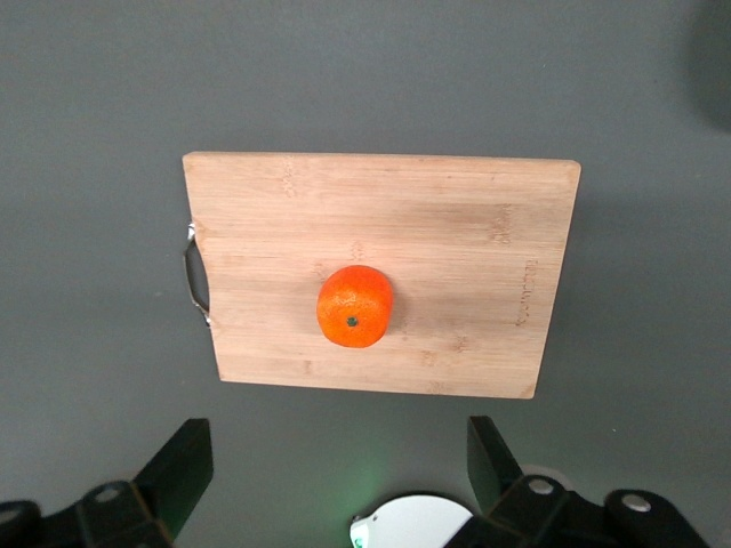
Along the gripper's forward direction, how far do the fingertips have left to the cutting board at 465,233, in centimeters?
22.8 centimeters.

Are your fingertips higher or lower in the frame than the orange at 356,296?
Lower.

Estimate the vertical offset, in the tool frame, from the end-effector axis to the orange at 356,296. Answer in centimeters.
Up: 3.0 centimeters.

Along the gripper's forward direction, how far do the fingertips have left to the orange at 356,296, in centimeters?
20.5 centimeters.

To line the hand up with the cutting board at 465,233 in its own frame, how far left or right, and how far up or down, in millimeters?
Right: 94 millimeters, up: 82 millimeters.

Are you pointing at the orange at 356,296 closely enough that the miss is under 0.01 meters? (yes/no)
No.

